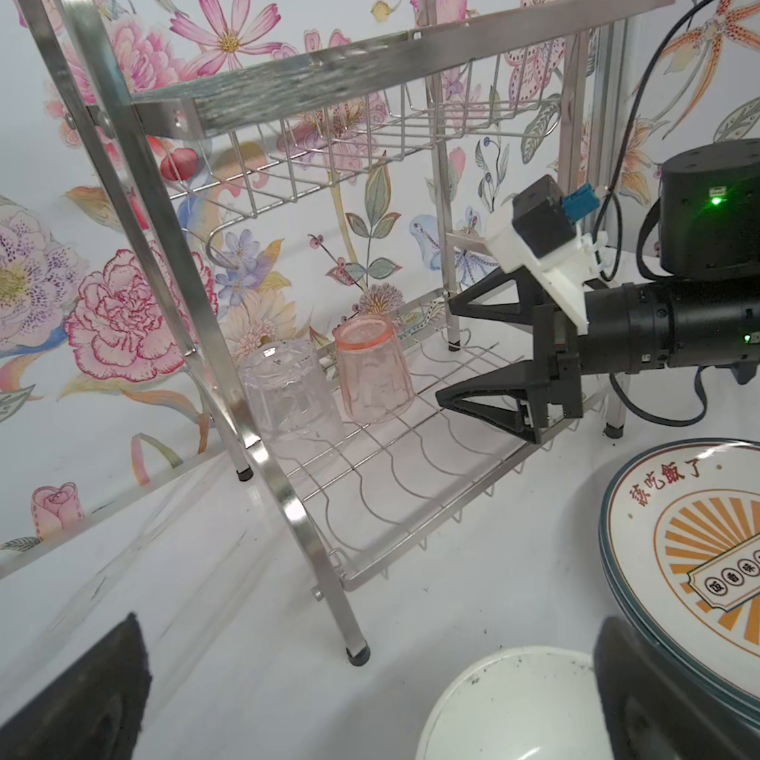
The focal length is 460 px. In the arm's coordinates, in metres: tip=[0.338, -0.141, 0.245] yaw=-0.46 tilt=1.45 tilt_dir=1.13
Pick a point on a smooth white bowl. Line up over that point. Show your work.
Smooth white bowl: pixel (516, 738)
Where the gripper would land: below the picture
Gap right in the picture ≈ 0.043 m
Gap up in the picture ≈ 0.048 m
Picture right, in the arm's axes = (cos(yaw), sin(yaw)) = (cos(-0.46), sin(-0.46)) = (0.896, -0.444)
Picture up, in the arm's axes = (-sin(yaw), cos(yaw)) = (0.444, 0.896)
Move = gap right × picture right + gap up × picture up = 0.043 × (0.896, -0.444) + 0.048 × (0.444, 0.896) = (0.060, 0.024) m
New position = tip + move = (0.338, -0.141) + (0.060, 0.024) = (0.398, -0.117) m
Distance to move = √(0.060² + 0.024²) = 0.065 m
Lined up to begin with (within 0.02 m)? 0.065 ≥ 0.02, so no
